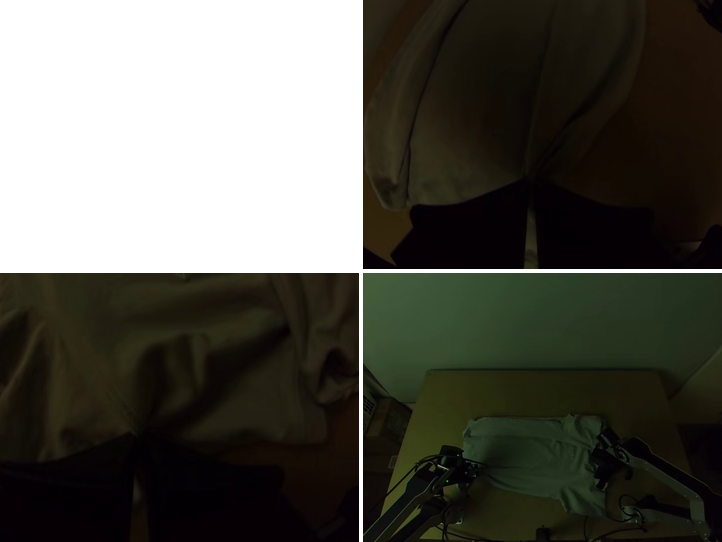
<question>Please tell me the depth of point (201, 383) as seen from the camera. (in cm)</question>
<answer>10.9 centimeters or so.</answer>
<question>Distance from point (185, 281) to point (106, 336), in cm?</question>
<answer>Roughly 6.6 centimeters in a straight line.</answer>
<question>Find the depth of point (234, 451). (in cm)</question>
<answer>It's roughly 12.4 centimeters from the lens.</answer>
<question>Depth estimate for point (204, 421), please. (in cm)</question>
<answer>11.4 centimeters, roughly.</answer>
